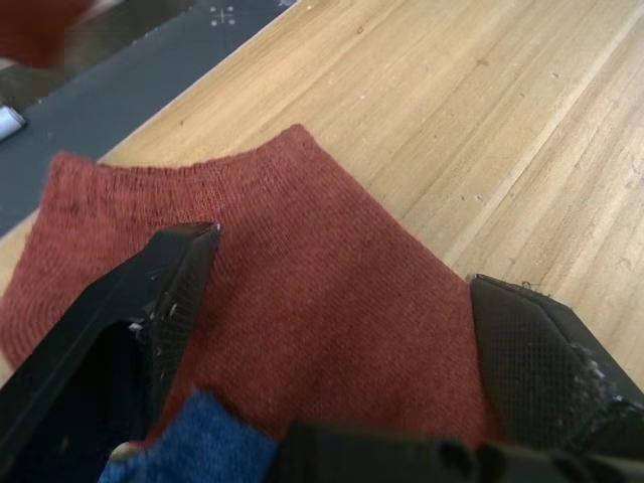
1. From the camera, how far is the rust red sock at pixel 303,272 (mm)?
Roughly 102 millimeters from the viewpoint.
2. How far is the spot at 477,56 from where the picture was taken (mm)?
144 millimeters or so.
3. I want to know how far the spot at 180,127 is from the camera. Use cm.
The depth is 13.3 centimeters.
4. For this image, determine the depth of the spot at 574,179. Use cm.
I'd estimate 12.4 centimeters.
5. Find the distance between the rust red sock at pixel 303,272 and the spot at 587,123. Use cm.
About 10.7 centimeters apart.
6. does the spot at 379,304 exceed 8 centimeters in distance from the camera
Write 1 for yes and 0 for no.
1
